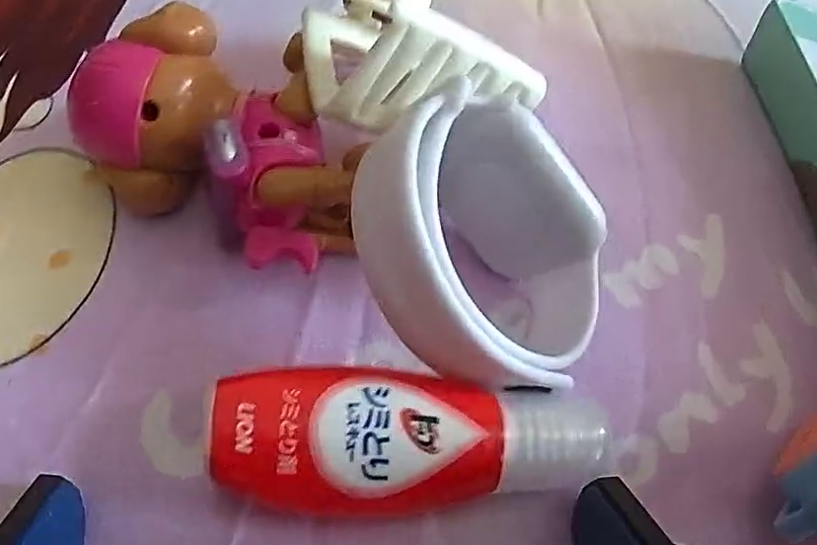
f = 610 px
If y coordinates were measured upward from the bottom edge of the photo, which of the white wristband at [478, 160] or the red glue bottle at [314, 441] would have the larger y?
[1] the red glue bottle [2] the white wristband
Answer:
[2]
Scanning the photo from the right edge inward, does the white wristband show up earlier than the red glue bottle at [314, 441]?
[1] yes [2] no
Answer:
[1]
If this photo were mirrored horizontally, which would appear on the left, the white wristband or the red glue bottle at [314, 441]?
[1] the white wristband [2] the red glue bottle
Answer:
[1]
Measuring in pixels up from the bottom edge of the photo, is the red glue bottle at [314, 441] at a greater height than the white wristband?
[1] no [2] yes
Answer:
[1]
